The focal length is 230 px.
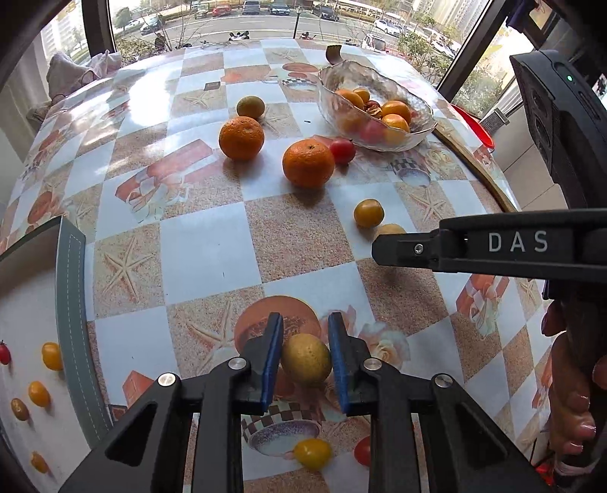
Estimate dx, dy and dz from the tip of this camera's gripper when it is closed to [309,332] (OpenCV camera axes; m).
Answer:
(0.003, 0.010, 0.009)

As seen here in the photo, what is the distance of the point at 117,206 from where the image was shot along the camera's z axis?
143 mm

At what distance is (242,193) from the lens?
165 millimetres

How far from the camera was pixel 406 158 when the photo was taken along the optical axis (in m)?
0.214

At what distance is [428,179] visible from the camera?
21.0 cm

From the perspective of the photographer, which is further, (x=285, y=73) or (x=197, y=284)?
(x=285, y=73)

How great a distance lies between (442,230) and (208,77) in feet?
1.074

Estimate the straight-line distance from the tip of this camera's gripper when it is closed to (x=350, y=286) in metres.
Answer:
0.042

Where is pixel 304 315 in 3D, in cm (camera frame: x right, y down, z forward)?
(-0.1, 3.5, 14.2)

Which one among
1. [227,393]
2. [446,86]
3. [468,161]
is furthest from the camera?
[446,86]

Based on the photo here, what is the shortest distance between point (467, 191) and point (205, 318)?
0.956 ft

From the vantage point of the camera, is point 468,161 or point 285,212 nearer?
point 285,212

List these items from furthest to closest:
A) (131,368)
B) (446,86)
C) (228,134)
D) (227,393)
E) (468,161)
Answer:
(446,86)
(468,161)
(228,134)
(131,368)
(227,393)

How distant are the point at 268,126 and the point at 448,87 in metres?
1.409

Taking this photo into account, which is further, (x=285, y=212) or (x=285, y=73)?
(x=285, y=73)

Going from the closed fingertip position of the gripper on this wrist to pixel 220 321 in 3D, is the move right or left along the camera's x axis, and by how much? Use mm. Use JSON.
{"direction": "left", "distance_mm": 52}

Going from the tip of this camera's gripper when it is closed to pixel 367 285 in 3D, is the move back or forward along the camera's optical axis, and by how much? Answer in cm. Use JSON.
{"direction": "forward", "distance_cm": 2.6}

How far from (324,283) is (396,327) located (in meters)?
0.060

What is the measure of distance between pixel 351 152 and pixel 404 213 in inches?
2.73

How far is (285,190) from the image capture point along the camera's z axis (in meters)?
0.172

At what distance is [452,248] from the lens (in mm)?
66

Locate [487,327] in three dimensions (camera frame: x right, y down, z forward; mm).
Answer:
(169, 63, 163)

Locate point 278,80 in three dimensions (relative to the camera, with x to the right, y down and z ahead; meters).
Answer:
(-0.035, -0.229, 0.234)

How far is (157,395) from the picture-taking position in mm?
54

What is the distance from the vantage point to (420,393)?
6.4 centimetres

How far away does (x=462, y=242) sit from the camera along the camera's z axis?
0.212 ft

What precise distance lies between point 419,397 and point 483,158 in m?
0.368
